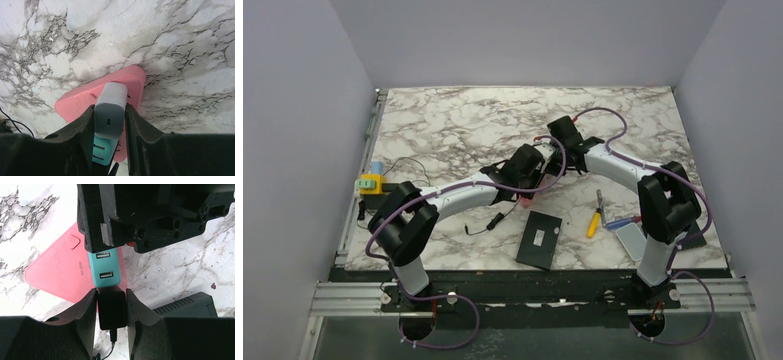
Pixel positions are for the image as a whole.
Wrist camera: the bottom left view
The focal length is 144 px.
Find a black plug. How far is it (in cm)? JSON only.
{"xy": [112, 310], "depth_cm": 12.9}
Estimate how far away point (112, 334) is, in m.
0.140
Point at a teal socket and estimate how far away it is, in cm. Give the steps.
Pixel: (106, 270)
Opposite edges: (91, 271), (119, 266)
Apparent size = sqrt((119 - 91)**2 + (271 - 266)**2) = 28 px
Physical size ~ 2.6 cm
Depth = focal length * physical size / apparent size = 144 * 2.6 / 28 = 13.4 cm
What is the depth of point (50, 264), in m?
0.165
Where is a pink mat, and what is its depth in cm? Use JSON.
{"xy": [55, 275], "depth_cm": 16.7}
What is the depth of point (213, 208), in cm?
8.0
